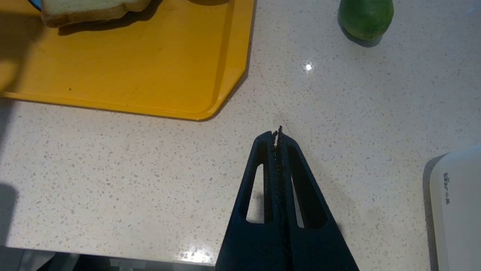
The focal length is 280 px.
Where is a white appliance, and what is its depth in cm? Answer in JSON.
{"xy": [476, 173], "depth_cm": 26.0}
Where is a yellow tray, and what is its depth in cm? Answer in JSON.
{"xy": [155, 63], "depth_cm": 36.9}
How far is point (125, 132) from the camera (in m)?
0.34
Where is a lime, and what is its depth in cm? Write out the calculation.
Location: (365, 14)
Endpoints: (340, 20), (391, 20)
Size in the image = 391 − 340 = 51 px
Actual size ≈ 6.3 cm
Distance from the camera = focal length × actual size / size in the image = 280 × 6.3 / 51 = 34.6 cm
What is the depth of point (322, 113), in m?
0.36
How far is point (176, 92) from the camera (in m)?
0.36
